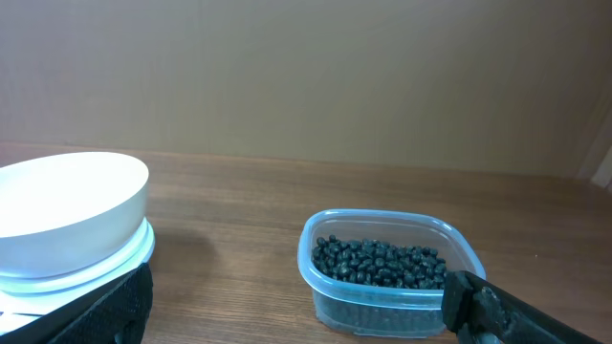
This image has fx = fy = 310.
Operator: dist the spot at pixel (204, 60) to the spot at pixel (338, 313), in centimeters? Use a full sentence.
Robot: The spot at pixel (204, 60) and the spot at pixel (338, 313) are 48.7 centimeters apart.
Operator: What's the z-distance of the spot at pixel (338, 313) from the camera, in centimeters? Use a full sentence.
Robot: The spot at pixel (338, 313) lies at roughly 27.0 centimeters from the camera.
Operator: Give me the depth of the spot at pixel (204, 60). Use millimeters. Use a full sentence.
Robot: The spot at pixel (204, 60) is at a depth of 563 millimeters.
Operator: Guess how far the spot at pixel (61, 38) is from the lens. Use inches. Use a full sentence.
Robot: The z-distance from the camera to the spot at pixel (61, 38) is 22.0 inches.
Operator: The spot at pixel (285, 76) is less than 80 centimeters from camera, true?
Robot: yes
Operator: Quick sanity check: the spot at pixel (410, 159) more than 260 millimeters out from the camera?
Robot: yes
